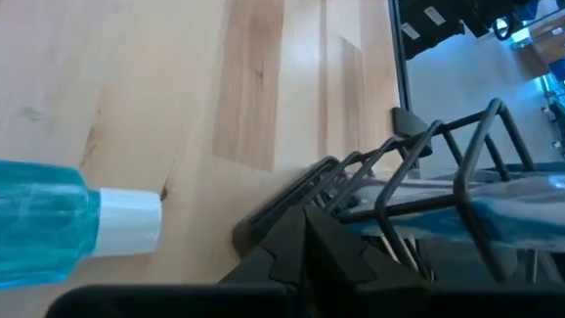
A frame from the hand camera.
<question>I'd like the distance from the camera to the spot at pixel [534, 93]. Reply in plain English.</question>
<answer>4.565m.</answer>
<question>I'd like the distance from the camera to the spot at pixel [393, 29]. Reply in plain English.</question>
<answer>0.336m.</answer>
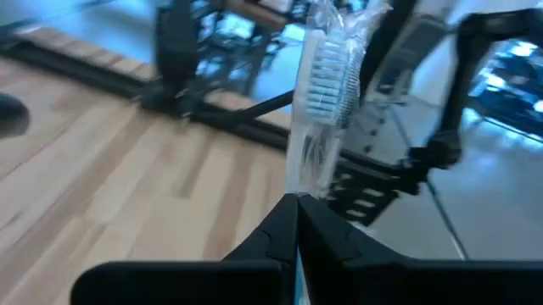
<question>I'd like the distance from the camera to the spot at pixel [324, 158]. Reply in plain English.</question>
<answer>0.108m.</answer>
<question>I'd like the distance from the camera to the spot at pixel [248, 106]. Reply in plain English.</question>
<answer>0.750m.</answer>
